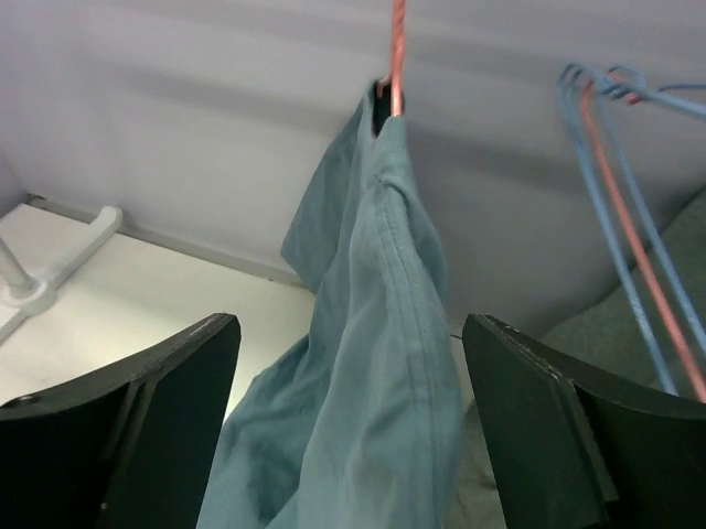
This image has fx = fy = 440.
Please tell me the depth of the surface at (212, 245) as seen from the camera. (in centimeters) 70.9 cm
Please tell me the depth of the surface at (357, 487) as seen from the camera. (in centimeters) 15.1 cm
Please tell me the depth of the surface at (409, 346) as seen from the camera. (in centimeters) 14.4 cm
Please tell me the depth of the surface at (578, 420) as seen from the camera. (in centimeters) 7.4 cm
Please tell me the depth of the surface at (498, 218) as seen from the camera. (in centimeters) 49.5 cm
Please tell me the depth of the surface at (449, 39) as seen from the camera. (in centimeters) 38.4 cm
